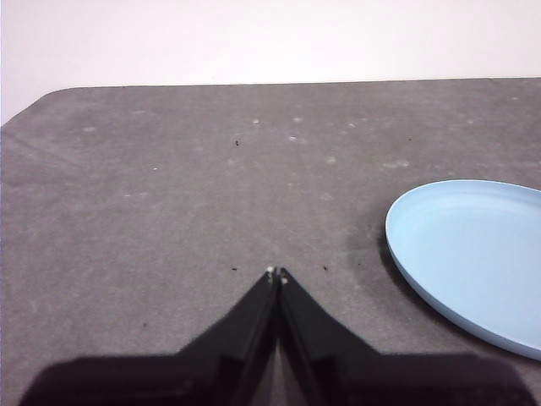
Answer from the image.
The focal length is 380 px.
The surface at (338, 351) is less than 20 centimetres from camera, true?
Yes.
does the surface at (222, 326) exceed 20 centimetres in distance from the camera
No.
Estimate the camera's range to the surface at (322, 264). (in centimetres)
31.3 centimetres.
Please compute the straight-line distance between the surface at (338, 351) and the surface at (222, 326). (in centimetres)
2.8 centimetres.
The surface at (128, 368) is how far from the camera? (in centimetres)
5.5 centimetres.
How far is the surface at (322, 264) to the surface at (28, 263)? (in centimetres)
23.8 centimetres.
